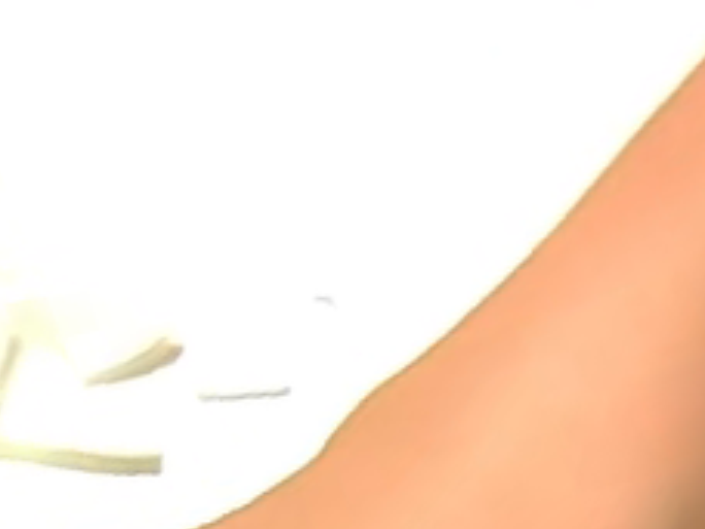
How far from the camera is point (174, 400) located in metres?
0.386

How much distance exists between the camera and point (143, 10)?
1.778 feet

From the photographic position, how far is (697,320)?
231 millimetres

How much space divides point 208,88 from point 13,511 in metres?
0.214

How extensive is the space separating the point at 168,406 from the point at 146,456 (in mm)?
15

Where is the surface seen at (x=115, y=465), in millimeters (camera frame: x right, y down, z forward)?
(-51, 44, 372)

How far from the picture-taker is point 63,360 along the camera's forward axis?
0.383 metres

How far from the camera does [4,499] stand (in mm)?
363

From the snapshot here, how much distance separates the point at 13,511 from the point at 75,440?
0.071 ft

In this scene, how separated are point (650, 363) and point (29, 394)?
0.617ft

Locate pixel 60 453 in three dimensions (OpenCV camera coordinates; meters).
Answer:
(-0.064, 0.041, 0.372)

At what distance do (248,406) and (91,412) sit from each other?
3.6 centimetres

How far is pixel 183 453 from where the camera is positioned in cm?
37.5

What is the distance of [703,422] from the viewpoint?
21.8 centimetres

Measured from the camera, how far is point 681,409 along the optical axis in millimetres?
219

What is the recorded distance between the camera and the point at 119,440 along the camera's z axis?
37.5 centimetres

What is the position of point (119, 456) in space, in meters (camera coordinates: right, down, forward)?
(-0.051, 0.042, 0.373)
